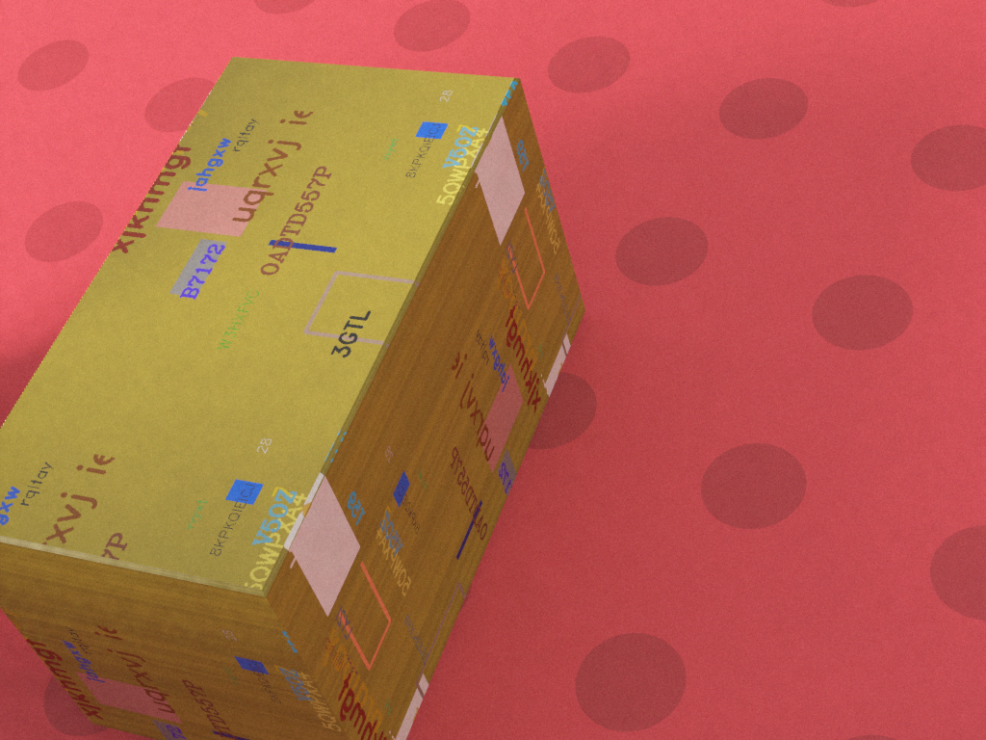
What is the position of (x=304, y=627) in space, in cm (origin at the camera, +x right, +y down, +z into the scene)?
(-3.2, 4.4, 31.2)

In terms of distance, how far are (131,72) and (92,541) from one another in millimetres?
239

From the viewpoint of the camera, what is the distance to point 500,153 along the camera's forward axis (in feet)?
1.191

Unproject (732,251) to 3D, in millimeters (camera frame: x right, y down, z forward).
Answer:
(56, -28, 423)

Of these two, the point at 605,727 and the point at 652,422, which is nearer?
the point at 605,727

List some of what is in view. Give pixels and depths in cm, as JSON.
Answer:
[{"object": "box", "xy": [290, 408], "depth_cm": 32.3}]

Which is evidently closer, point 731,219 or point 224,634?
point 224,634

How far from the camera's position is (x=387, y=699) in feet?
1.141

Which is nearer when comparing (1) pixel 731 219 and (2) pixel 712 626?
(2) pixel 712 626

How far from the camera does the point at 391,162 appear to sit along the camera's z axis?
35.9cm

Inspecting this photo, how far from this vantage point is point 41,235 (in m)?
0.483

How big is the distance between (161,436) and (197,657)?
41 mm

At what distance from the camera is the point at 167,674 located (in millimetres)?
341

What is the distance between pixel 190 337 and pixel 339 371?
33 millimetres

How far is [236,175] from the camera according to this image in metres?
0.367

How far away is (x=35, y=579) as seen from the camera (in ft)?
1.073

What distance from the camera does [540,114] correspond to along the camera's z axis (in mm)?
469

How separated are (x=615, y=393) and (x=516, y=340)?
0.032 metres
